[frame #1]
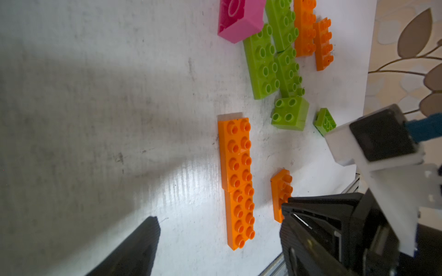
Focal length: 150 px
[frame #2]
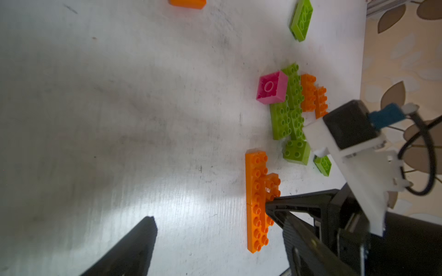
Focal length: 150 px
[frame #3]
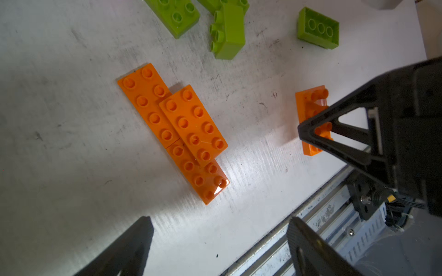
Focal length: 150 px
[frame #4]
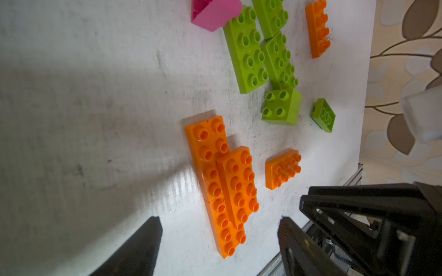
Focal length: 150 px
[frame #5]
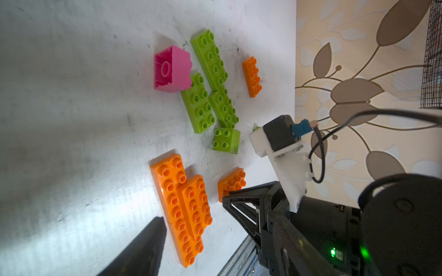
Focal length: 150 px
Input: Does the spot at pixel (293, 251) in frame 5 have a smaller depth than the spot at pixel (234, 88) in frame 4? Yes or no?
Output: yes
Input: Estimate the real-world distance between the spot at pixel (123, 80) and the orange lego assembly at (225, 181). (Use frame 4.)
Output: approx. 0.098 m
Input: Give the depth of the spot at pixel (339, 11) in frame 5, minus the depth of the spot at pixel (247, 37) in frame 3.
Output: 0.346 m
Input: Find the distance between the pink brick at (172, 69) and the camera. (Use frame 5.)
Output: approx. 0.132 m
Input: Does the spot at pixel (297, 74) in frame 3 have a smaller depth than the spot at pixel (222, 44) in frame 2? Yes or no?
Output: no
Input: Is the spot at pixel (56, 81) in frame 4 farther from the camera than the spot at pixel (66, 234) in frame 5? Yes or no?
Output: no
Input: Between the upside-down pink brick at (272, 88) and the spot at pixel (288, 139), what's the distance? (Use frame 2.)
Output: approx. 0.106 m
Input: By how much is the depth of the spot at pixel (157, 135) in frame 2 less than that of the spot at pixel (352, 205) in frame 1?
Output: 0.031 m
